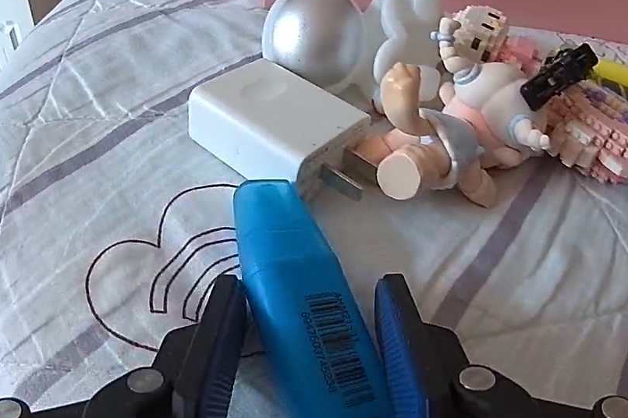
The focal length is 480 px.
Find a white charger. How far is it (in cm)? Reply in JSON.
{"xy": [274, 121], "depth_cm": 14.8}
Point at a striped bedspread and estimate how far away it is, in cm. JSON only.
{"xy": [551, 316], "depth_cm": 12.3}
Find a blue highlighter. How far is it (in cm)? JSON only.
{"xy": [317, 355], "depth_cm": 9.8}
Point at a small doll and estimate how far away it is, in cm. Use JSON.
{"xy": [427, 152], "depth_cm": 13.8}
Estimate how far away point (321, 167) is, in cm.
14.7
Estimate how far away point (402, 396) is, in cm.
8.2
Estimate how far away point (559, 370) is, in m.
0.11
